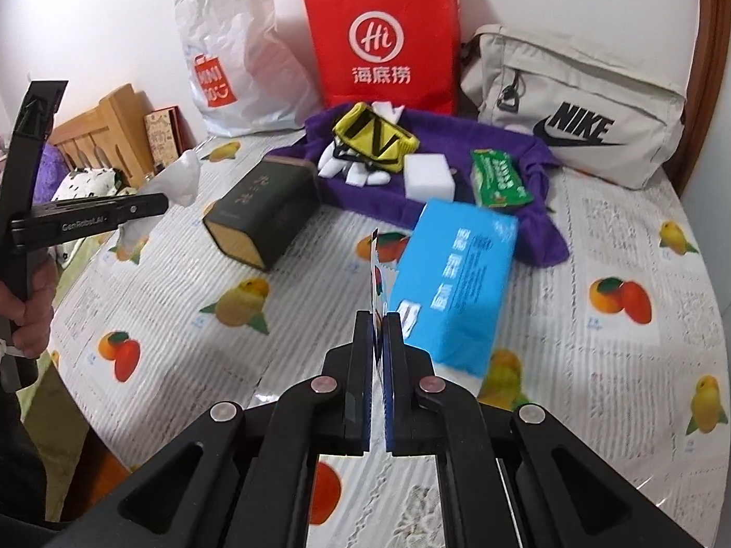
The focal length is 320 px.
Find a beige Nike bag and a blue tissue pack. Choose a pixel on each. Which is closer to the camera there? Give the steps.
Beige Nike bag: pixel (606, 118), depth: about 33.3 cm
Blue tissue pack: pixel (453, 269), depth: about 23.5 cm
Depths: 23.5 < 33.3
Closer: blue tissue pack
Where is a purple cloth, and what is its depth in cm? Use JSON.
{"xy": [540, 247], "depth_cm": 29.0}
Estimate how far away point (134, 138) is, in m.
0.771
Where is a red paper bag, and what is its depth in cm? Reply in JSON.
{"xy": [383, 24], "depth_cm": 39.9}
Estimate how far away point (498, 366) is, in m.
0.235
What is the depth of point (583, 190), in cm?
37.3
